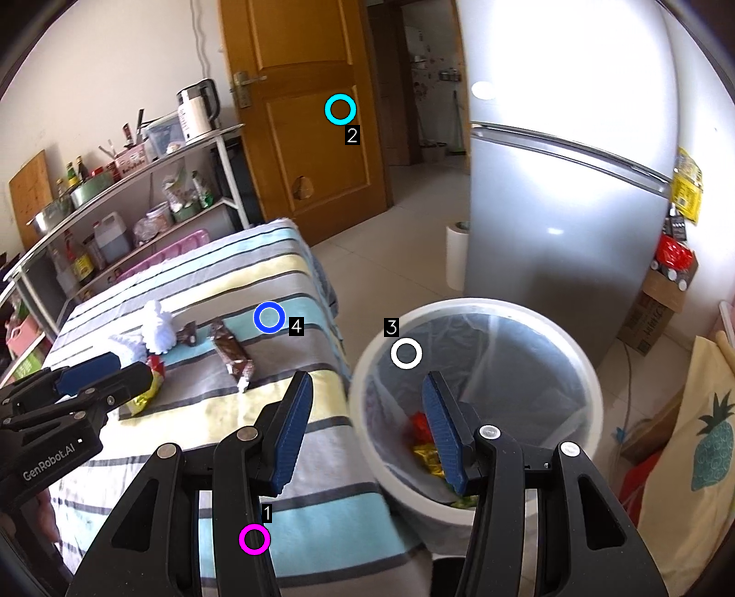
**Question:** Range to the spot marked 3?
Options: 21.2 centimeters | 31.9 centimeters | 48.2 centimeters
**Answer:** 31.9 centimeters

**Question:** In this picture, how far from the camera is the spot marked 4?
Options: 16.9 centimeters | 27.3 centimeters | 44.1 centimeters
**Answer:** 27.3 centimeters

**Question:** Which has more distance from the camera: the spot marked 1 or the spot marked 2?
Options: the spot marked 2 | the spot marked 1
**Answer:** the spot marked 2

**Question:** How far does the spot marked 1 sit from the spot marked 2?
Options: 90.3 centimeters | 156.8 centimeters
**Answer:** 156.8 centimeters

